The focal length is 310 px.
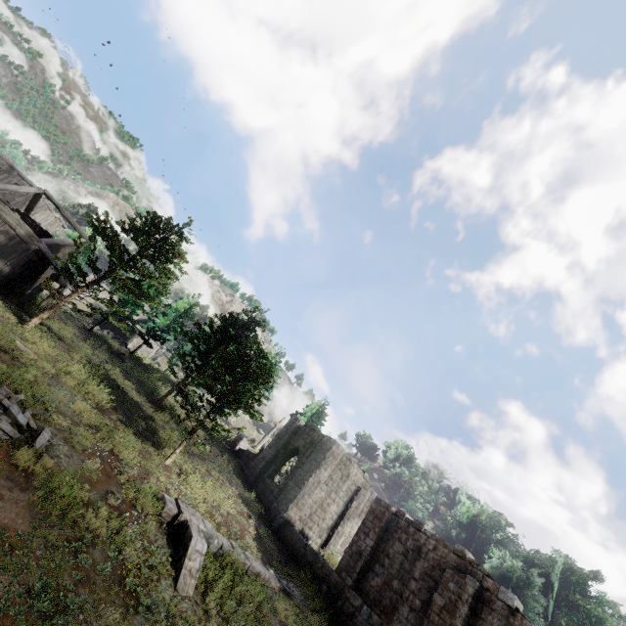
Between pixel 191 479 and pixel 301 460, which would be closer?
pixel 191 479

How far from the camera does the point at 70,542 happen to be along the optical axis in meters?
7.62

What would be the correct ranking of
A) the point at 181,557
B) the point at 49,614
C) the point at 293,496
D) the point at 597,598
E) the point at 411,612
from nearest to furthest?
1. the point at 49,614
2. the point at 181,557
3. the point at 411,612
4. the point at 293,496
5. the point at 597,598

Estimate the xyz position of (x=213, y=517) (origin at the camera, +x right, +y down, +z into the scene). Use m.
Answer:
(-4.63, 9.55, 14.59)

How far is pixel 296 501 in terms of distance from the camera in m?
20.9

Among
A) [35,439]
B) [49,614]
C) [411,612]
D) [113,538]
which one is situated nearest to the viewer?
[49,614]

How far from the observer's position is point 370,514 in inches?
699

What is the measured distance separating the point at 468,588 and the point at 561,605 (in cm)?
4437

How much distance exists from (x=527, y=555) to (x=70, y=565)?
5899 cm

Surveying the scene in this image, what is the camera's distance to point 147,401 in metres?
23.0

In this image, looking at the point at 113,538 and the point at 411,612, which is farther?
the point at 411,612

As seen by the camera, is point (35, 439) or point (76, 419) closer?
point (35, 439)

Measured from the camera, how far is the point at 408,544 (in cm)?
1577

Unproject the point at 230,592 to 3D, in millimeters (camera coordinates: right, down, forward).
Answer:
(-2944, 9946, 11148)

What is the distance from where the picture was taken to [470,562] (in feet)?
45.1

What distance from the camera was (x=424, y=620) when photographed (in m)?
12.9

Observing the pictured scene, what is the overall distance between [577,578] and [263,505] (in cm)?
4671

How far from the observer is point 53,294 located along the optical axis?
17.6 m

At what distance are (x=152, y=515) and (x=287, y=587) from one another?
8.07 m

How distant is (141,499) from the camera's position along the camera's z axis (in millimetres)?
10734

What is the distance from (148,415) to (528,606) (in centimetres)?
4034

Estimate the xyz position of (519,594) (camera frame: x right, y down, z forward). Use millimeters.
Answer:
(21439, 29143, 32438)

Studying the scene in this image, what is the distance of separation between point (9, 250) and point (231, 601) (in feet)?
78.2
